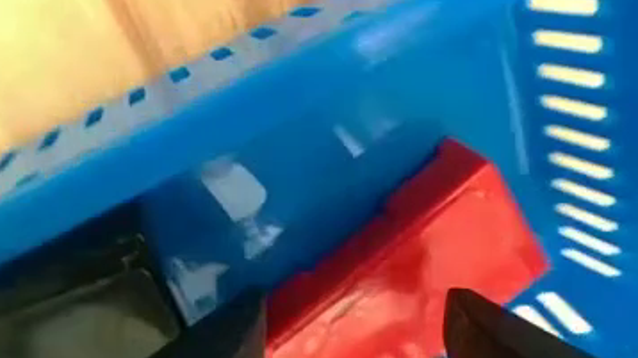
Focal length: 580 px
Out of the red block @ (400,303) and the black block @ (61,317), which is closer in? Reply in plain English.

The nearer one is the black block.

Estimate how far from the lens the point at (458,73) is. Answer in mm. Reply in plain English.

119 mm from the camera.

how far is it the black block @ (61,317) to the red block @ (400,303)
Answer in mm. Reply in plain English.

Close to 65 mm.

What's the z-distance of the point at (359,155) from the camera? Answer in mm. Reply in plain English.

Estimated at 119 mm.

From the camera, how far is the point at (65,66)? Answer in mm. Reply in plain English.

It's about 95 mm away.

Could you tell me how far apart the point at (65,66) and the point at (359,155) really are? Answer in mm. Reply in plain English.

It comes to 57 mm.

